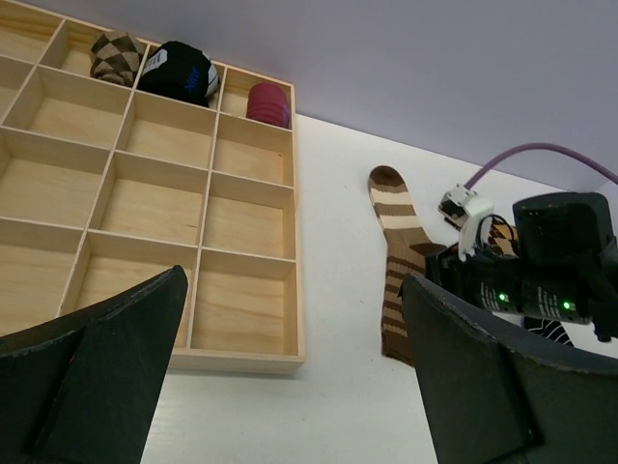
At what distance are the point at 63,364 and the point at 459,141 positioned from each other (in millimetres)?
764

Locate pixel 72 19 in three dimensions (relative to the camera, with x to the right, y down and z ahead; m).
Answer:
(-0.321, -0.293, 0.511)

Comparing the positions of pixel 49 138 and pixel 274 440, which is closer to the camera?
pixel 274 440

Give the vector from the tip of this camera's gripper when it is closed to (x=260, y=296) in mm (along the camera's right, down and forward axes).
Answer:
(-50, 55, 294)

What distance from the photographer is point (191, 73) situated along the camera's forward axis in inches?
19.99

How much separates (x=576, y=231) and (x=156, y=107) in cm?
49.8

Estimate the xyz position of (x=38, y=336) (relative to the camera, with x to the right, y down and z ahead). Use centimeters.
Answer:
(-5.8, 2.2, 8.0)

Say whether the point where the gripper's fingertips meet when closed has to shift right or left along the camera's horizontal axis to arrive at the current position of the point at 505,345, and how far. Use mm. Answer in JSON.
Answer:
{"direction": "right", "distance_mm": 48}

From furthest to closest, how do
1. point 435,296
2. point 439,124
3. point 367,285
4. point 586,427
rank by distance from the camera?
point 439,124 → point 367,285 → point 435,296 → point 586,427

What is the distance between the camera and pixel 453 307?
0.10 meters

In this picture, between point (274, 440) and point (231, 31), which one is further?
point (231, 31)

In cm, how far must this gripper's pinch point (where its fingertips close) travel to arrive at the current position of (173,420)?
27.9

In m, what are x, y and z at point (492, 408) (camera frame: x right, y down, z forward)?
(0.038, 0.036, 0.077)

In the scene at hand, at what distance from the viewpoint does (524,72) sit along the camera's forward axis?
609 millimetres

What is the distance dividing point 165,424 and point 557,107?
774mm

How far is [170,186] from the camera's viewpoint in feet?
1.55

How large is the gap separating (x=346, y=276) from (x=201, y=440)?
0.841 feet

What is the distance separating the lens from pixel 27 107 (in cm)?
44.3

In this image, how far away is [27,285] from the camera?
0.36m

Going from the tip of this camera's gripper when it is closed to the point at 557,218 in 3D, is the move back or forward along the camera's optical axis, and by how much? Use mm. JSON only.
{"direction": "forward", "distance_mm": 176}

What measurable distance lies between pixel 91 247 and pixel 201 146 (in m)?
0.21

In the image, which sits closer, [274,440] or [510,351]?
[510,351]

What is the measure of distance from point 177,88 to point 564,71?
0.60 meters

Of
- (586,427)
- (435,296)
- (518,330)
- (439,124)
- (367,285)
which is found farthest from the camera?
(439,124)

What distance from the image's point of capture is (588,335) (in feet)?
2.03

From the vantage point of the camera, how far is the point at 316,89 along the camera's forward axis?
62.7cm

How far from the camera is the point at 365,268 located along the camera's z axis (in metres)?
0.53
